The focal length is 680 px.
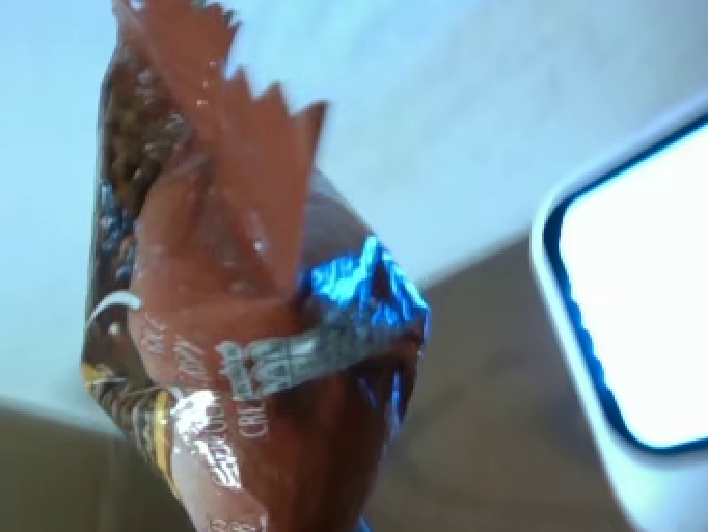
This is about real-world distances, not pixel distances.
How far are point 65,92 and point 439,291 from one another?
23.4cm

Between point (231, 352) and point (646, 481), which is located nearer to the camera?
point (231, 352)

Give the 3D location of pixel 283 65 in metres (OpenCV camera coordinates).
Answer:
(-0.030, -0.082, 0.279)

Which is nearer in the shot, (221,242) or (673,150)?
(221,242)

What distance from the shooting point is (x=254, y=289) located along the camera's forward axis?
0.230 ft

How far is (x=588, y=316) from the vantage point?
216 mm

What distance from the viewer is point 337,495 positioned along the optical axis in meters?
0.07

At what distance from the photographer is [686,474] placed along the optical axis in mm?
188

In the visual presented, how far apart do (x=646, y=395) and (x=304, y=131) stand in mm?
162

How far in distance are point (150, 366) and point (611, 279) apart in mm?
167

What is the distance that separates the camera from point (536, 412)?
0.32 m

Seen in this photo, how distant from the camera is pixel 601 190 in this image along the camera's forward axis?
0.705 feet

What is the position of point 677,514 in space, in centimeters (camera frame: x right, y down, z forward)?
(8.7, 6.8, 19.1)

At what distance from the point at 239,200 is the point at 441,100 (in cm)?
23.1

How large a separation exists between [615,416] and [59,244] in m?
0.35

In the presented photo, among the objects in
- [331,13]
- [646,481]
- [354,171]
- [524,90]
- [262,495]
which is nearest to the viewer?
[262,495]

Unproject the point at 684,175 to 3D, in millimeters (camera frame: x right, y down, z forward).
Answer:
(89, -24, 197)

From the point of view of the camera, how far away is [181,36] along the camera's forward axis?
0.07 m

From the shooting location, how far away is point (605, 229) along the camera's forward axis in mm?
213

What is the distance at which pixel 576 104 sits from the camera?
287 millimetres

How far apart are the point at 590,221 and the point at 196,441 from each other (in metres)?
0.17

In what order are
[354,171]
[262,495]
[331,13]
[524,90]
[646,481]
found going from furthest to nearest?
[354,171] → [524,90] → [331,13] → [646,481] → [262,495]

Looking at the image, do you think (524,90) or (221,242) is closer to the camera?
(221,242)
